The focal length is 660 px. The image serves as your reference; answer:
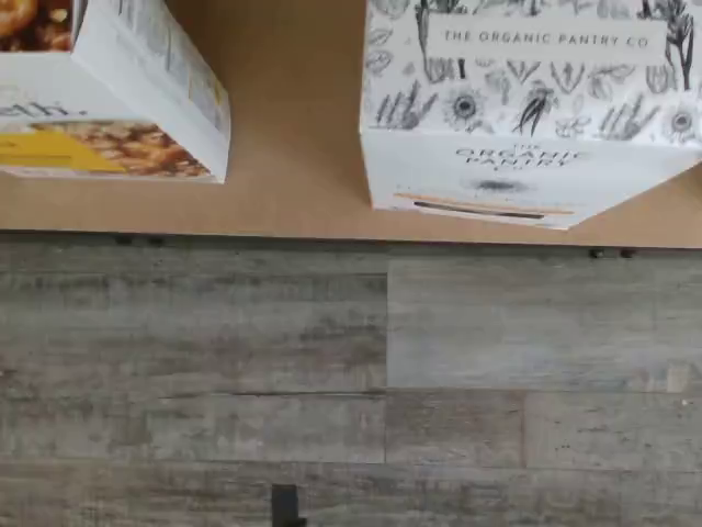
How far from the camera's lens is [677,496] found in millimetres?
457

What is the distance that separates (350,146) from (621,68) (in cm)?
21.4

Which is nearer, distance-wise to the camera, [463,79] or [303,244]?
[463,79]

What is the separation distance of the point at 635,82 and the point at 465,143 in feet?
0.19

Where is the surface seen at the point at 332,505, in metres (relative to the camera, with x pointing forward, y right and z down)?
(0.469, -0.019, 0.162)

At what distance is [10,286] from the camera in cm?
49.0

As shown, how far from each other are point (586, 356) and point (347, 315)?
171mm

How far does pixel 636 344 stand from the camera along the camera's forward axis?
0.47 metres

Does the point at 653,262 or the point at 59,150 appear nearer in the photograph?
the point at 59,150

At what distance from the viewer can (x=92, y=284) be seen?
0.49m

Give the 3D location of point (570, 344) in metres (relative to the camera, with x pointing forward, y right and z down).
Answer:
(0.468, 0.149, 0.048)

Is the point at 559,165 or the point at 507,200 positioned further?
the point at 507,200

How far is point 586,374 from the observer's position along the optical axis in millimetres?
466

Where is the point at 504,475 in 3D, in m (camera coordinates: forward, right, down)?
(0.464, 0.100, 0.140)

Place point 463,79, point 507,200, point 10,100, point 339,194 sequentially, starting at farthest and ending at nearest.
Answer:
point 339,194
point 507,200
point 10,100
point 463,79

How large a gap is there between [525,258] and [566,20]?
0.889ft

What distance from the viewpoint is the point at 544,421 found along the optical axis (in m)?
0.47

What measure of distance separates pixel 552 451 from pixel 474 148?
0.30m

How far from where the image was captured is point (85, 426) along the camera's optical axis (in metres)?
0.48

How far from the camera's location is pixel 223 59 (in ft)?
1.36

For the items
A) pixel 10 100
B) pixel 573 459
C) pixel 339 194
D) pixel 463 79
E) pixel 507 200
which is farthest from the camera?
pixel 573 459

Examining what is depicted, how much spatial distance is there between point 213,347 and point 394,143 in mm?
286

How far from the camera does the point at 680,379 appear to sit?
1.518 ft
